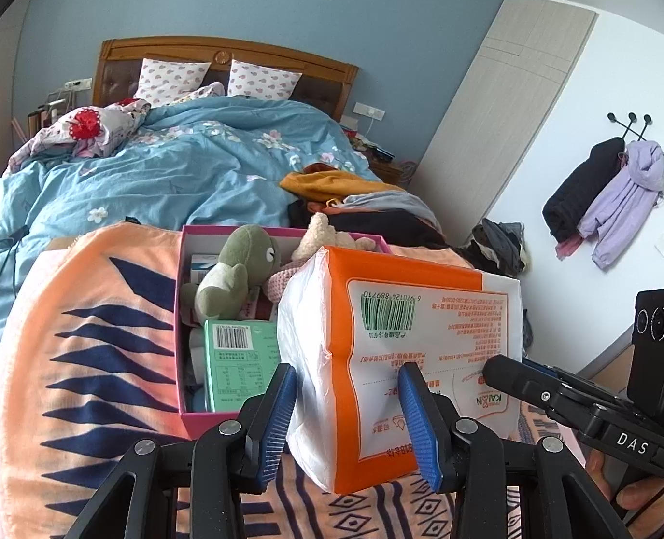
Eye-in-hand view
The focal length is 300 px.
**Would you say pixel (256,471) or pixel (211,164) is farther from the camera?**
Pixel (211,164)

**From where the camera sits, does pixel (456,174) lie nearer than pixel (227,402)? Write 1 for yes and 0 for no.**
0

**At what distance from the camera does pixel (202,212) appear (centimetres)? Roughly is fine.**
Approx. 65 centimeters

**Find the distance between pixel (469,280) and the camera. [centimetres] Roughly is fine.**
Approx. 14 centimeters

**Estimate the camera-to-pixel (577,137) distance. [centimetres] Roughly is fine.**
Approx. 111 centimeters

